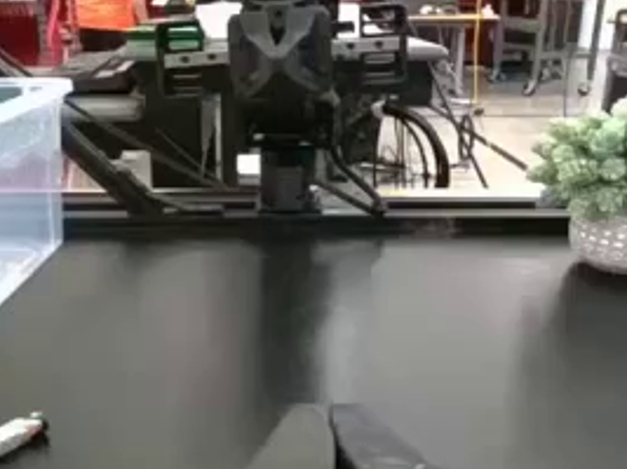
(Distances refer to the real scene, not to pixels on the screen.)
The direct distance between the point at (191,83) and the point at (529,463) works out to 37.5 cm.
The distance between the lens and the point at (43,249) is 64.8 cm.
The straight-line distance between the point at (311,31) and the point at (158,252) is 24.6 cm.
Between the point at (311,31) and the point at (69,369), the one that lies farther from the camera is the point at (311,31).
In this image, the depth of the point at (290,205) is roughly 76.7 cm.
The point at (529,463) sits 39.6 cm from the camera.
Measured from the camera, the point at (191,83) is 60.0 cm away.
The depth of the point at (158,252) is 68.3 cm.
